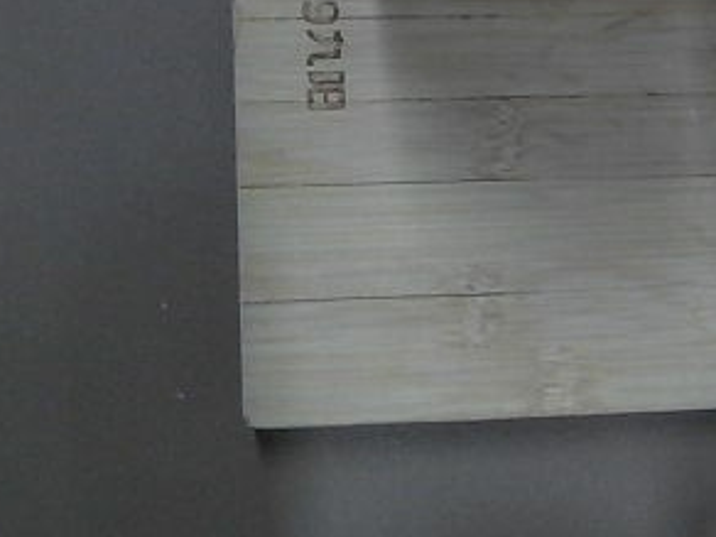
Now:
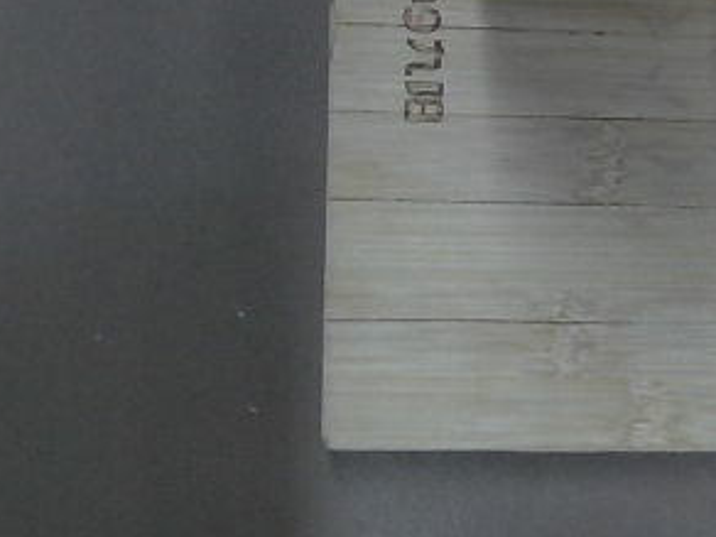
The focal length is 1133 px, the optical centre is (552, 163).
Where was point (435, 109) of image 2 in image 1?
[337, 96]
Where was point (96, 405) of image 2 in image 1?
[29, 399]
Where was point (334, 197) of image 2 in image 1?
[244, 185]
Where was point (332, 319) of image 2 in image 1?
[247, 303]
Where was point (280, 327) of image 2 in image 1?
[203, 315]
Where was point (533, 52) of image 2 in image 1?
[429, 37]
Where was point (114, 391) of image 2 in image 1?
[44, 384]
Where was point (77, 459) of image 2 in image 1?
[12, 452]
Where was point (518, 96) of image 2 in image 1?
[417, 80]
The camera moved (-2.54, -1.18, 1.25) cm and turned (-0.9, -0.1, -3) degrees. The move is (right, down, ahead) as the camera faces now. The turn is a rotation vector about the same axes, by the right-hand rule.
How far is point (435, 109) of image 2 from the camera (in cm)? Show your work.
In image 1: (337, 96)
Lens distortion: small
Corrected for the turn = (337, 96) rotated by (0.9, 0.1, 3) degrees = (343, 67)
Parallax in x = 343 - 435 = -92 px
Pixels from centre = 343 - 552 = -209 px
Depth = (focal length * move right - pixels from centre * move ahead) / parallax = (1133 * (-2.54) - (-209) * 1.25) / (-92) = (-2877.82 - (-261.25)) / (-92) = -2616.57 / (-92) = 28.4 cm
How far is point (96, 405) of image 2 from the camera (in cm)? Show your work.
In image 1: (29, 399)
Lens distortion: small
Corrected for the turn = (29, 399) rotated by (0.9, 0.1, 3) degrees = (22, 353)
Parallax in x = 22 - 96 = -74 px
Pixels from centre = 22 - 552 = -530 px
Depth = (focal length * move right - pixels from centre * move ahead) / parallax = (1133 * (-2.54) - (-530) * 1.25) / (-74) = (-2877.82 - (-662.5)) / (-74) = -2215.32 / (-74) = 29.9 cm
